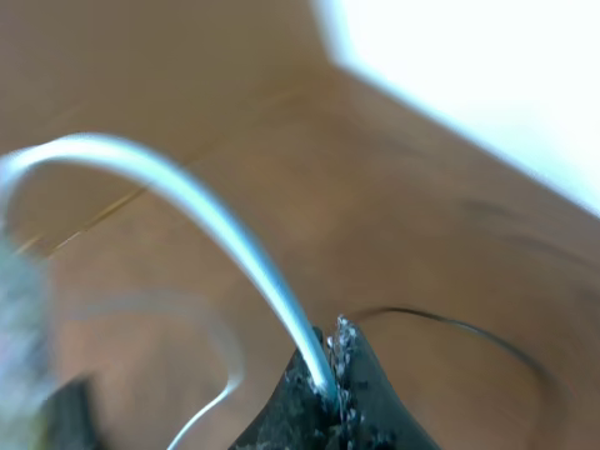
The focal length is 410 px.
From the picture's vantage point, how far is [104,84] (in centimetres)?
76.0

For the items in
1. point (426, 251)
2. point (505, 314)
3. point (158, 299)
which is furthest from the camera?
point (158, 299)

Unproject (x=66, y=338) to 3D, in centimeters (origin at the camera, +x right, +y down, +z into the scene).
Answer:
(-42.4, 20.6, 76.1)

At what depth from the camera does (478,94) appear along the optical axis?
0.58m

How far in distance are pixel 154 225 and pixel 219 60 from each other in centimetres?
36.2

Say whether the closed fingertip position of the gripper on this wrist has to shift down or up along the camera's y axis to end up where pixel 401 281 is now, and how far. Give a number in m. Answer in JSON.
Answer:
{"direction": "down", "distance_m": 0.046}

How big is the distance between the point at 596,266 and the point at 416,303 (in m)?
0.23

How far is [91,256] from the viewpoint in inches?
34.36

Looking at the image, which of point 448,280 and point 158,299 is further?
point 158,299

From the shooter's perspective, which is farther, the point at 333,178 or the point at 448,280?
the point at 333,178

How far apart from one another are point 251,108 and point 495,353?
0.70 m

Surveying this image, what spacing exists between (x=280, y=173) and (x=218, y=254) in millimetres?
200

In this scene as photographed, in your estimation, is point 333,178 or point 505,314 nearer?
point 505,314

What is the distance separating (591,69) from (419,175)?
0.30 m

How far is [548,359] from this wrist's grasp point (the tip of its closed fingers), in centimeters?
46.1

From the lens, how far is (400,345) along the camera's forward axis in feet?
1.70

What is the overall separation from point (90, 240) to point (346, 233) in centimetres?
58.8

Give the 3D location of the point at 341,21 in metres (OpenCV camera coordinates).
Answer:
(0.086, -0.412, 0.814)

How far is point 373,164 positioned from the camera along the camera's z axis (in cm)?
72.4

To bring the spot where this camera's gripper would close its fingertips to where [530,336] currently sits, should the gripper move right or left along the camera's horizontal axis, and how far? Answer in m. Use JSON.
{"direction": "right", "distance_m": 0.268}

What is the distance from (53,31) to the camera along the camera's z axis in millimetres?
681

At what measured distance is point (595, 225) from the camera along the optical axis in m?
0.51

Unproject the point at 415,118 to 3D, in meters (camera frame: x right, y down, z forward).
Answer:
(0.219, -0.201, 0.751)

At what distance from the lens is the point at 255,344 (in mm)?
602

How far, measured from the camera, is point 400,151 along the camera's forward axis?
717mm

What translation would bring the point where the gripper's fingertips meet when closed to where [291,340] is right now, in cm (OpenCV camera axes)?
(-1.6, 13.1, 48.8)

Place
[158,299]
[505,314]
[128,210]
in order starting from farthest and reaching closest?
[128,210]
[158,299]
[505,314]
